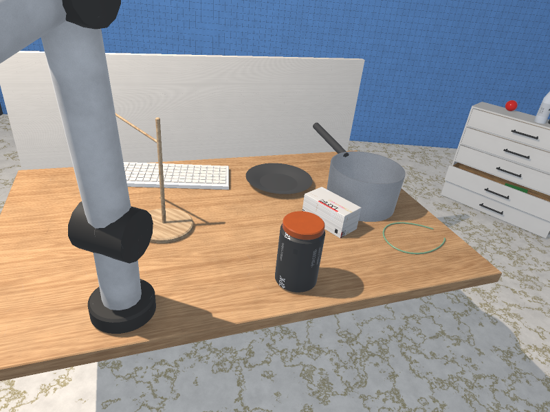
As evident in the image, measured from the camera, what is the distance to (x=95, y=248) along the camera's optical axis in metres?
0.621

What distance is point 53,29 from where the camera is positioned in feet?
1.471

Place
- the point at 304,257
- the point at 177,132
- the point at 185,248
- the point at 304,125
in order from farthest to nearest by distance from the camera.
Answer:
the point at 304,125
the point at 177,132
the point at 185,248
the point at 304,257

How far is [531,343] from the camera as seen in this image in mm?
1743

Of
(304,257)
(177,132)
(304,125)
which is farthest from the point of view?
(304,125)

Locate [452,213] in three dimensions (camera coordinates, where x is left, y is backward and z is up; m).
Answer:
(-1.154, -2.652, -0.047)

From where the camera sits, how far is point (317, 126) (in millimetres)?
1264

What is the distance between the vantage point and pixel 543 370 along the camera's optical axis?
1626 millimetres

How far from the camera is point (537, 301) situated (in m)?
1.978

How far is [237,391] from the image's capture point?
143.0 centimetres

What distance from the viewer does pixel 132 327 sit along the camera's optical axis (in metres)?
0.696

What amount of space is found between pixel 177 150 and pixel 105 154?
825 millimetres

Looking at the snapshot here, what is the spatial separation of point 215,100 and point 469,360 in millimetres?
1404

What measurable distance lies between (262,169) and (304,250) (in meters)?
0.545

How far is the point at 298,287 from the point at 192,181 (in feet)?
1.642

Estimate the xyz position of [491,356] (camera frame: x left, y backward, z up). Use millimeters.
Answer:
(-885, -1666, -613)

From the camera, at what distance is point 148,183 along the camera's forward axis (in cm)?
112.4

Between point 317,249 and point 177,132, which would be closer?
point 317,249

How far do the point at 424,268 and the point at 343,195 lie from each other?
271 mm

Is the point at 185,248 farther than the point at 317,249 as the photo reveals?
Yes

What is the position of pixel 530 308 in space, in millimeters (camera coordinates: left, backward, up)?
(-1208, -1931, -486)

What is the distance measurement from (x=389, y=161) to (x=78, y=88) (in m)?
0.875
